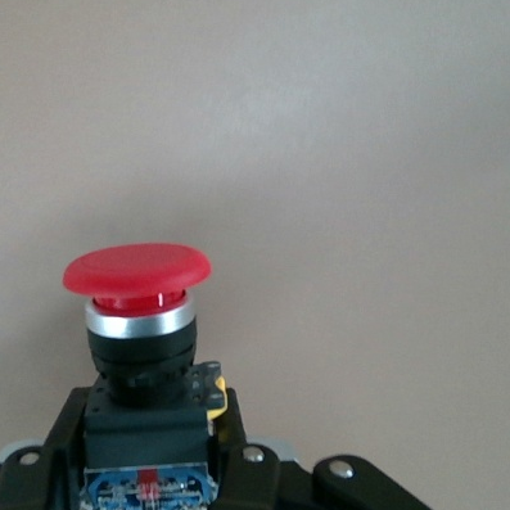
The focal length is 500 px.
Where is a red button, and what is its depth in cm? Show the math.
Position in the image: (132, 280)
Edges: (67, 287), (209, 272)
Size in the image = sqrt((209 - 67)^2 + (287 - 272)^2) = 143 px
True size ≈ 4.1 cm
Distance from the camera = focal length * true size / size in the image = 500 * 4.1 / 143 = 14.3 cm
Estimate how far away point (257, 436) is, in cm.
42.5
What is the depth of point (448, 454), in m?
0.42
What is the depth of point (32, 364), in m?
0.42
